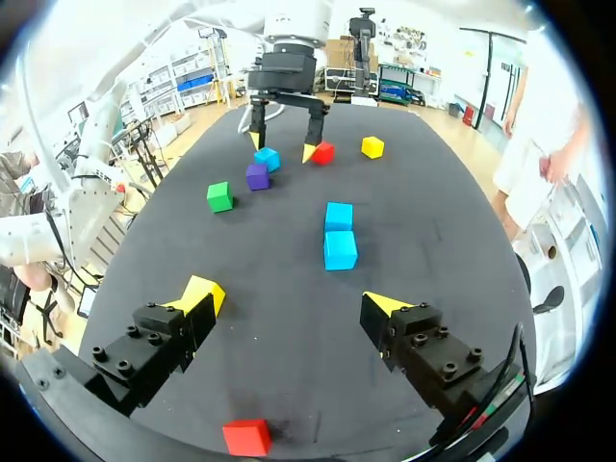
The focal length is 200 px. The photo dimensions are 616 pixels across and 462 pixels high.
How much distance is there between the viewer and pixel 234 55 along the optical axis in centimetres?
272.1

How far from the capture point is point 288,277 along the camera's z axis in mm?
211

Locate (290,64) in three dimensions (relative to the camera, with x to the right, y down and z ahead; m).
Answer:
(-0.006, -0.220, 0.217)

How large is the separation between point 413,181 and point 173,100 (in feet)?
14.63

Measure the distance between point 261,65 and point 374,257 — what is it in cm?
30.5

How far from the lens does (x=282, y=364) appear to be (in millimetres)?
151

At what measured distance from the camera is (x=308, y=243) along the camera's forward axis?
237mm

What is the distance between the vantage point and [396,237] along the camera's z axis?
233 mm

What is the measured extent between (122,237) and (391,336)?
722 mm

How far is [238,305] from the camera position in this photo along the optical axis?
0.627ft

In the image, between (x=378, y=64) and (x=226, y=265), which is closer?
(x=226, y=265)

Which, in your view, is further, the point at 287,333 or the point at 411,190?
the point at 411,190

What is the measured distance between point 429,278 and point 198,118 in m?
3.87

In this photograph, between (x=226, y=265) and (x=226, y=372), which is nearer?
(x=226, y=372)

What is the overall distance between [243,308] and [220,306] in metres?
0.03

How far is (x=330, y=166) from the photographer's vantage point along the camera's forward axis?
1.116 feet

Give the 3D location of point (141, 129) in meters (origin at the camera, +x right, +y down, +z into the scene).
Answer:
(-1.116, -0.690, 1.058)

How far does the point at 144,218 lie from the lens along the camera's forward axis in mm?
289

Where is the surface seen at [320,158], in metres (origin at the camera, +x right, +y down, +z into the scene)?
(0.044, -0.113, 0.337)

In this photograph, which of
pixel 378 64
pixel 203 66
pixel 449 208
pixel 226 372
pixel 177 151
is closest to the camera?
pixel 226 372

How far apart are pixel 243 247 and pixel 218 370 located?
144 mm

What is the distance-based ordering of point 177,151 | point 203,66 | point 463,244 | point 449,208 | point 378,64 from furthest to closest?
point 203,66, point 378,64, point 177,151, point 449,208, point 463,244

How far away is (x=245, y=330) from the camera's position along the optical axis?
0.17 metres
